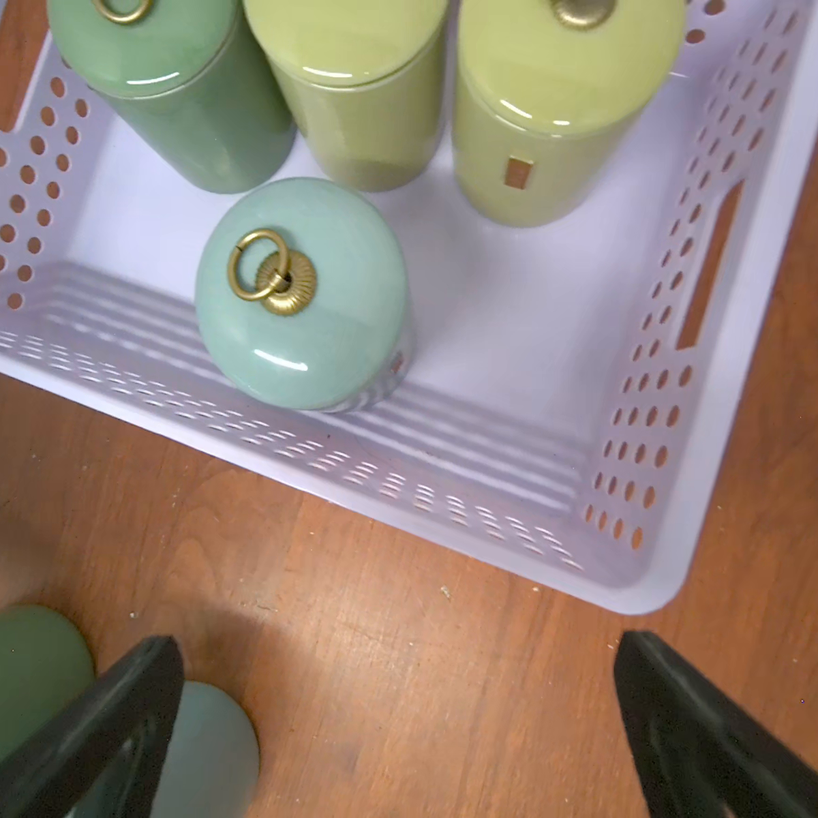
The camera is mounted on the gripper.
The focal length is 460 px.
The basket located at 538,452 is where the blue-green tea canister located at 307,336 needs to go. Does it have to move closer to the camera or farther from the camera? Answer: Farther.
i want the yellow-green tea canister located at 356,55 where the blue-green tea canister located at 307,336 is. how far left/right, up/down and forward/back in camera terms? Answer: Left 1.6 cm, down 9.6 cm, back 1.0 cm.
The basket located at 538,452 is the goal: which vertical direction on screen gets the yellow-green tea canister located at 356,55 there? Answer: Down.
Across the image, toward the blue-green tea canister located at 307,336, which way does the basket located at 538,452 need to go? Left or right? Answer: Left.
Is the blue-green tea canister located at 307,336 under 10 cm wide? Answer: Yes.
